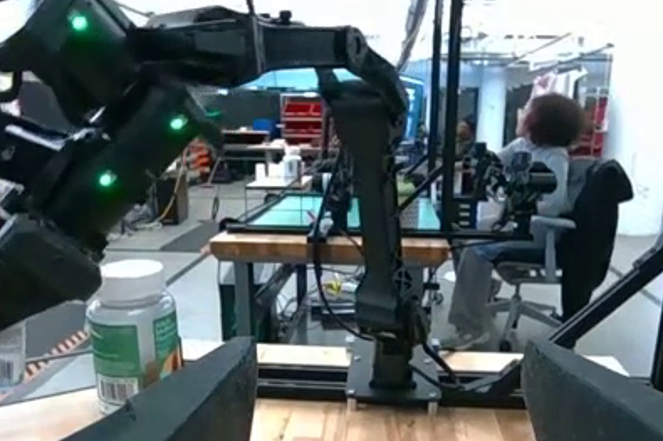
How long do you think the cap @ <133, 277> is? (in centimeters) Just the number. -> 4.4
What's the depth of the cap @ <133, 277> in this frame? (in centimeters) Just the number. -> 37.9
